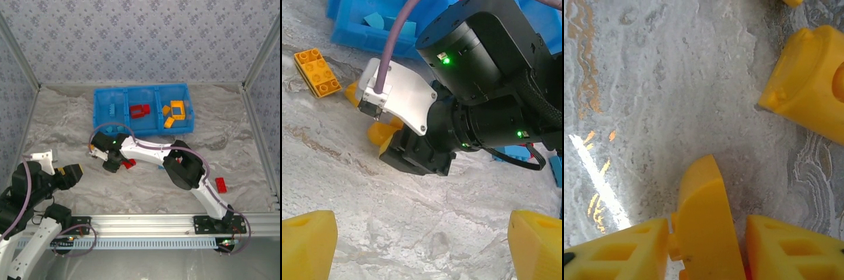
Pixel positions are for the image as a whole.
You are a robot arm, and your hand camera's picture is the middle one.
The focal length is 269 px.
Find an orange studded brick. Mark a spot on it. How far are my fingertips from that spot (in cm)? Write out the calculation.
Where the fingertips would meet: at (422, 225), depth ≈ 9.3 cm
Orange studded brick: at (316, 72), depth ≈ 33.5 cm
Forward = object depth − fingertip depth = 33.5 − 9.3 = 24.2 cm
Right of the fingertips ≈ -12.9 cm
Down from the fingertips ≈ -9.9 cm
Straight-line distance = √(forward² + right² + down²) = √(24.2² + (-12.9)² + (-9.9)²) = 29.2 cm
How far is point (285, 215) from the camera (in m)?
0.28
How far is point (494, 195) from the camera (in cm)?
43.8
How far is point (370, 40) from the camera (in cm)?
36.1
